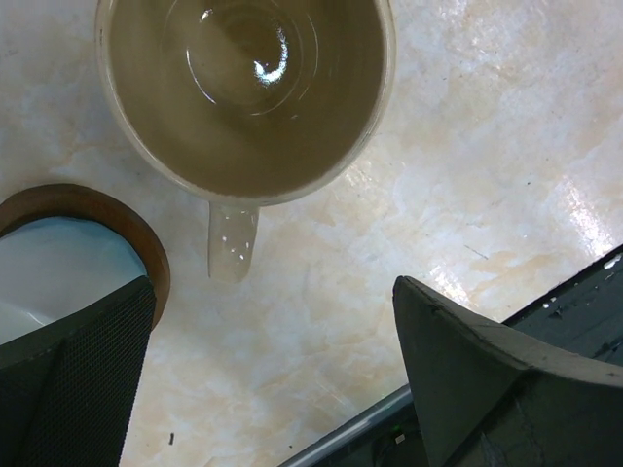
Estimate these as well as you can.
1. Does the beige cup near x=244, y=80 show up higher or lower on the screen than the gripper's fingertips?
higher
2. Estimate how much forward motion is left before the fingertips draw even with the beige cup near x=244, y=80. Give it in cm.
roughly 10.6cm
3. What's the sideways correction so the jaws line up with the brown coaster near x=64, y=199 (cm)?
left: 11.0cm
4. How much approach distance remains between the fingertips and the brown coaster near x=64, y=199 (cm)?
roughly 7.4cm
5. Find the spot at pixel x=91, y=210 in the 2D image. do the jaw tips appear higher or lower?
lower
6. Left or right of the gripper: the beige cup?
left
